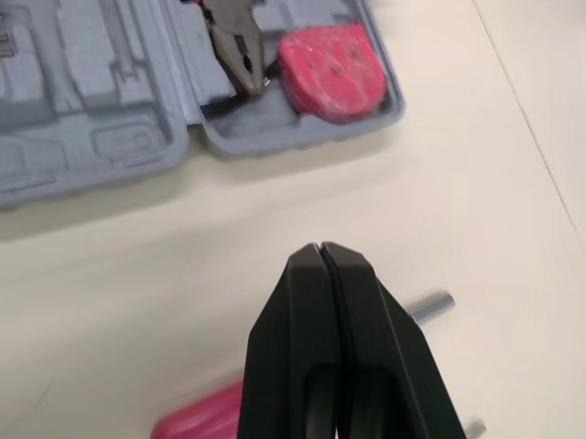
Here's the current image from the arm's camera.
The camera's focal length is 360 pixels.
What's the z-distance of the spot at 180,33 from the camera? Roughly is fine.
0.17 m
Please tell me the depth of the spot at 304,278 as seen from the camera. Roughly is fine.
0.07 m
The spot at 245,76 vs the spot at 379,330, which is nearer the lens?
the spot at 379,330
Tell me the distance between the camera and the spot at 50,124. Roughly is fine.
0.14 m
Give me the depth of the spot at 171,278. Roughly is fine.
0.16 m
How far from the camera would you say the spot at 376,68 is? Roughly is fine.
0.20 m
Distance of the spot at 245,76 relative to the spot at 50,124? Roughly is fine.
0.09 m
